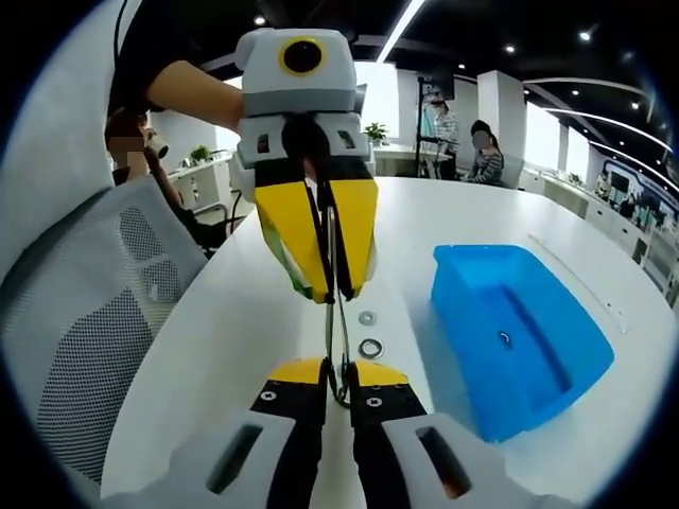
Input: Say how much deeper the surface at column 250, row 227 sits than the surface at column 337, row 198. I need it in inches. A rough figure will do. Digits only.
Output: 12
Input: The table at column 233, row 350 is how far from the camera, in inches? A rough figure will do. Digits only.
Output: 6
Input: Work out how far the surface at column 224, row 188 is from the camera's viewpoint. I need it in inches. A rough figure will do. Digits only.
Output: 123
